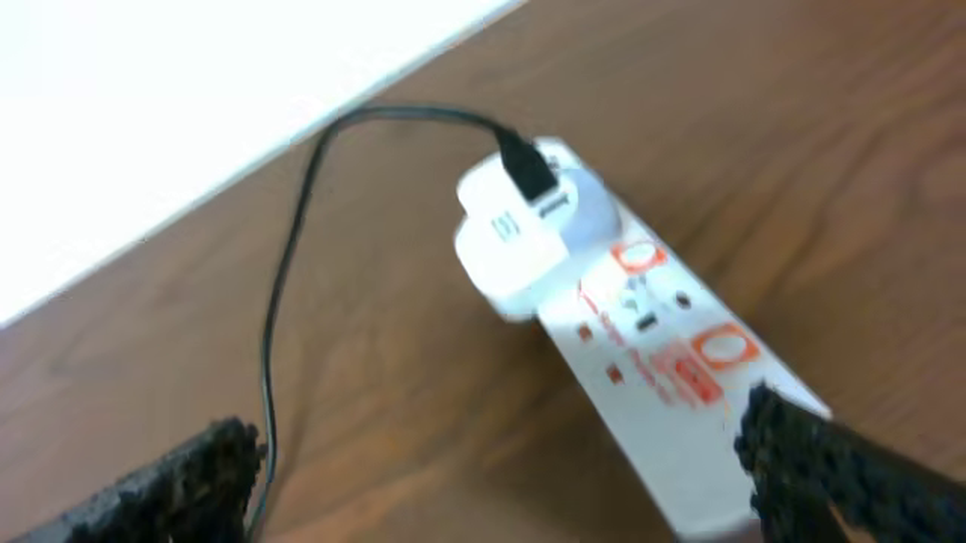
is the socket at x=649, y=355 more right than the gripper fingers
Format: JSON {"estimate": true}
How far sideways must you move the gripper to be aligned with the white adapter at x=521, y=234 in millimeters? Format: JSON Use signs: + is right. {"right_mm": 17}
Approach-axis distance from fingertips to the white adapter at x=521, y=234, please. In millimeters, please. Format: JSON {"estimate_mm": 121}
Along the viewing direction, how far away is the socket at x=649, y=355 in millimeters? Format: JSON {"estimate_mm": 192}
